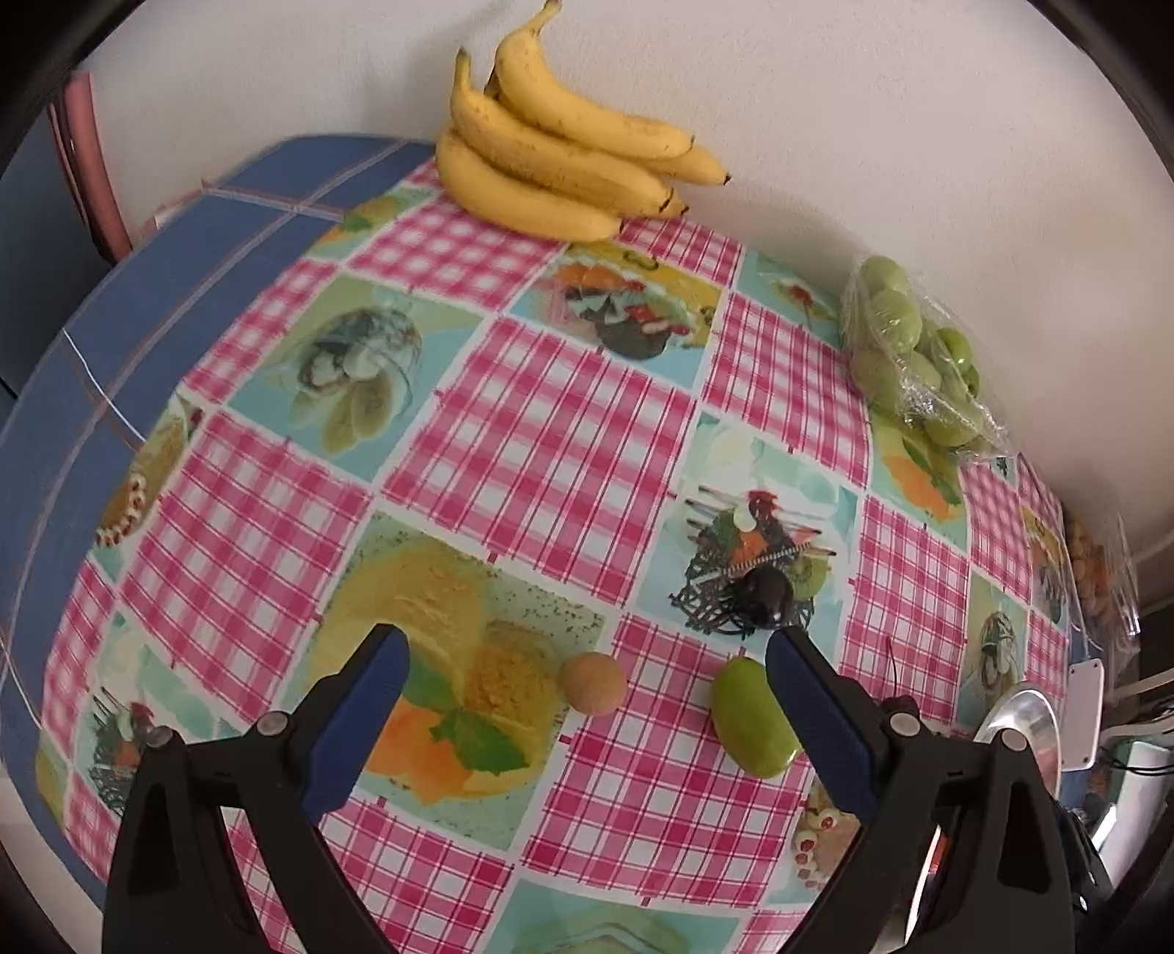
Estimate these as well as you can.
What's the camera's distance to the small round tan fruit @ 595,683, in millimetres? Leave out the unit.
163
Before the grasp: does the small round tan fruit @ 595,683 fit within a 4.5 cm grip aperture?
yes
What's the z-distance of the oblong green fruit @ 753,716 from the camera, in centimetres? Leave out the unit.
15.7
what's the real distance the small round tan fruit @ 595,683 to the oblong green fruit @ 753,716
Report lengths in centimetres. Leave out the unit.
6.5
